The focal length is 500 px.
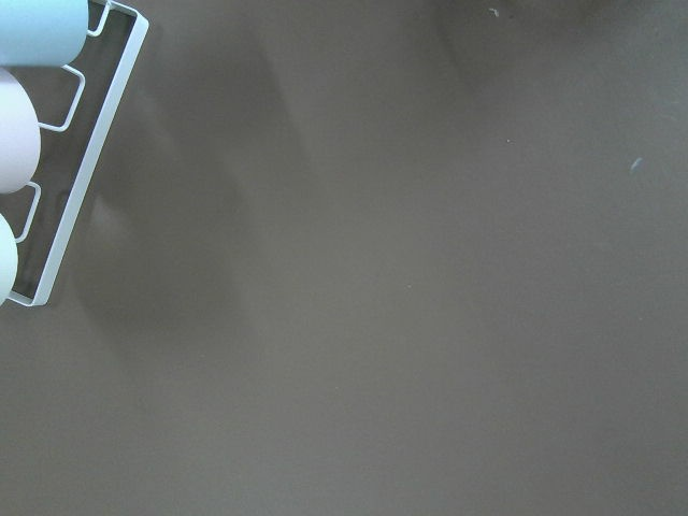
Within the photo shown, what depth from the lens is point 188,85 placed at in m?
0.359

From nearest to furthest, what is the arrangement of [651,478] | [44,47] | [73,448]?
1. [44,47]
2. [651,478]
3. [73,448]

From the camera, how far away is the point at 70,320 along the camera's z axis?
369 millimetres

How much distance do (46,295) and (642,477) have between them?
1.414 ft

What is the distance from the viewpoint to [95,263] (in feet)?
1.204

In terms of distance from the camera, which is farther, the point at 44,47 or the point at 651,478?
the point at 651,478

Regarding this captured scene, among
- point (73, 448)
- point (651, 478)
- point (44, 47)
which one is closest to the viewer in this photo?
point (44, 47)

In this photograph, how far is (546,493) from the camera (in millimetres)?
327

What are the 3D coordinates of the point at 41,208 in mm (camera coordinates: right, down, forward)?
(-226, -39, 372)

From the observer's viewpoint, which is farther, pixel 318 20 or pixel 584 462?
pixel 318 20

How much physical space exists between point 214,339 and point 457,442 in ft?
0.595

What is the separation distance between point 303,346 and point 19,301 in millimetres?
212

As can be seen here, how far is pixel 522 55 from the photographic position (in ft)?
1.085

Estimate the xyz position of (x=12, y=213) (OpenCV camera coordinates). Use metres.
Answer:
(-0.249, -0.036, 0.373)

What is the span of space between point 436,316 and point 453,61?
0.563 feet

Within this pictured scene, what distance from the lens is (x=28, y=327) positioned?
37.3cm

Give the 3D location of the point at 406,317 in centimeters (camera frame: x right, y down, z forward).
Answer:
(4.2, 3.8, 33.9)

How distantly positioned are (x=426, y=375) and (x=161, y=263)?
0.203 metres

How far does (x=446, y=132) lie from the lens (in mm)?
336

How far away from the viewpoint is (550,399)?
0.327 m

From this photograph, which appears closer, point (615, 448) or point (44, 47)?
point (44, 47)

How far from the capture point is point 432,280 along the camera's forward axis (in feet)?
1.105

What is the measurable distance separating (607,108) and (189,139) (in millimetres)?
284
